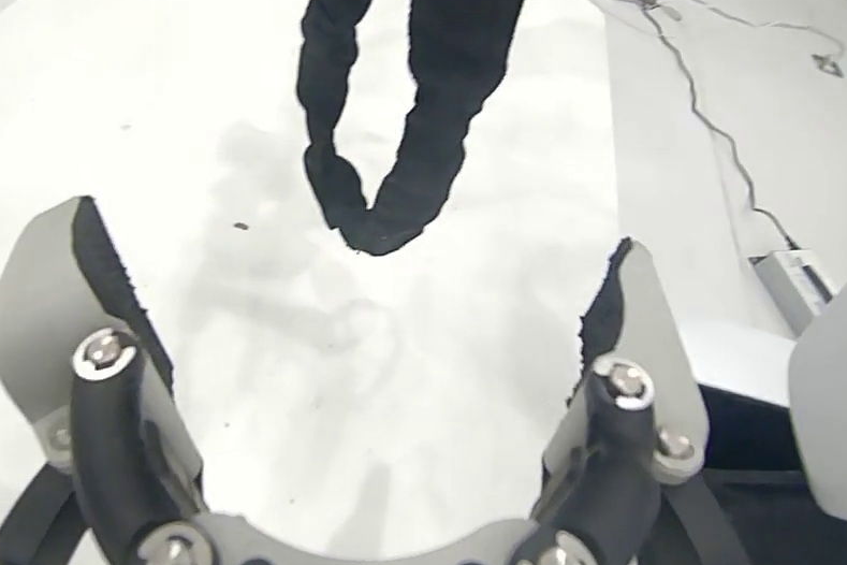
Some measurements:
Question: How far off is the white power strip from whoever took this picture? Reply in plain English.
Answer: The depth is 46.4 in.

